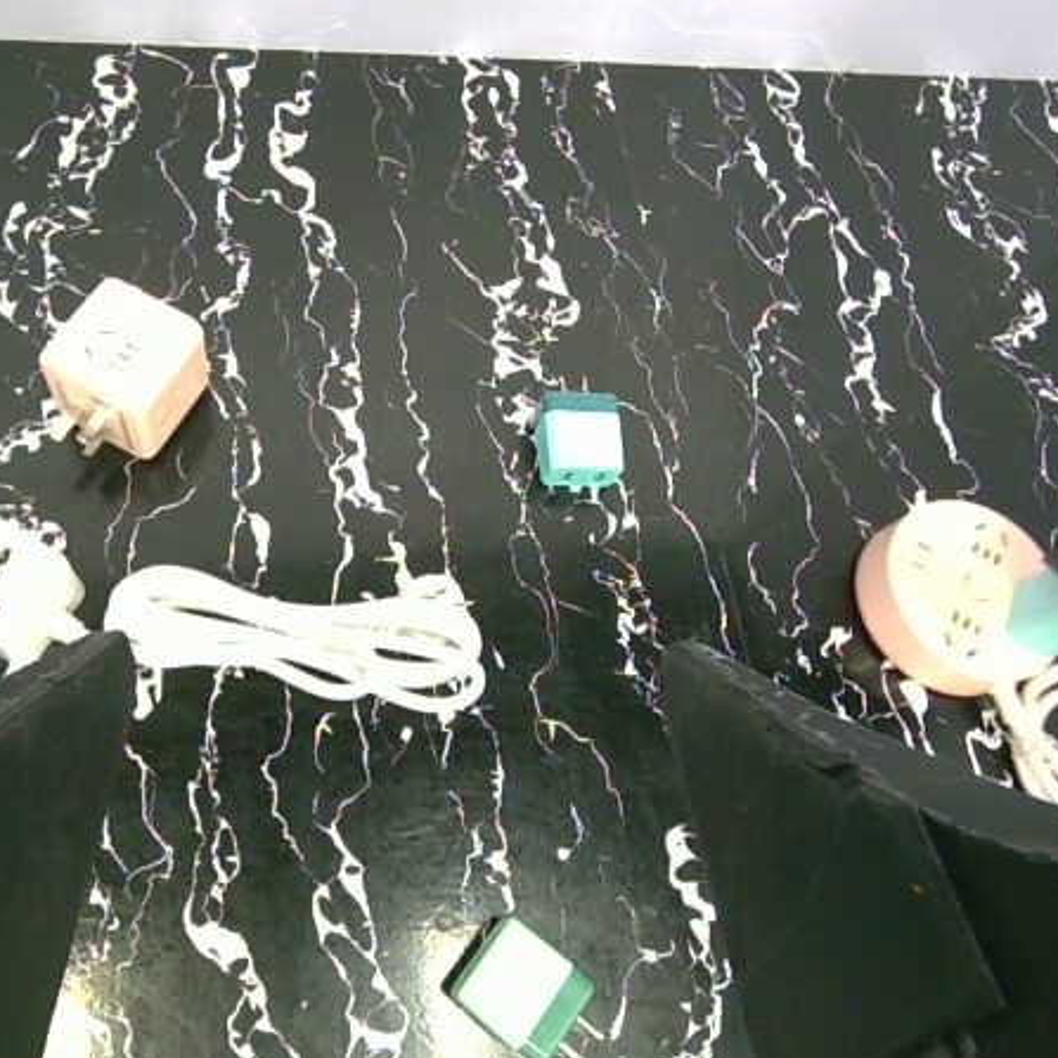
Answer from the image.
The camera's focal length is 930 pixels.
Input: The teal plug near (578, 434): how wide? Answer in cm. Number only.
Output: 4.5
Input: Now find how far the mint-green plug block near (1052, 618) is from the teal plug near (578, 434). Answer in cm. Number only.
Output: 24.4
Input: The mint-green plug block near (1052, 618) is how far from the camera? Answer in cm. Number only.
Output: 44.0
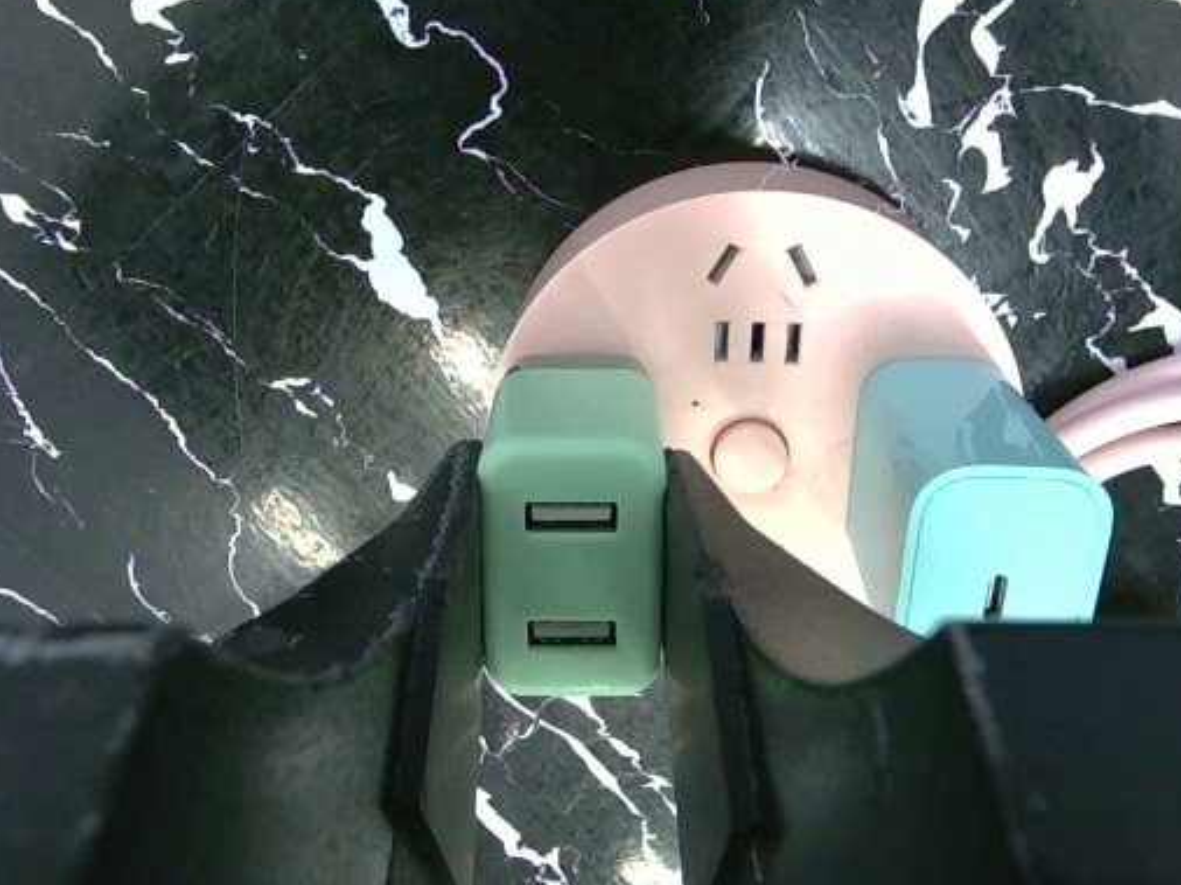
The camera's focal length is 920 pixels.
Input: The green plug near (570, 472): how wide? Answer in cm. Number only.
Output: 2.1
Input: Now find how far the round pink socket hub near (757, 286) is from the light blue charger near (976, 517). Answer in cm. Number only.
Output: 5.5
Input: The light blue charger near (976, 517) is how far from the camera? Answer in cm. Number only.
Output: 12.5
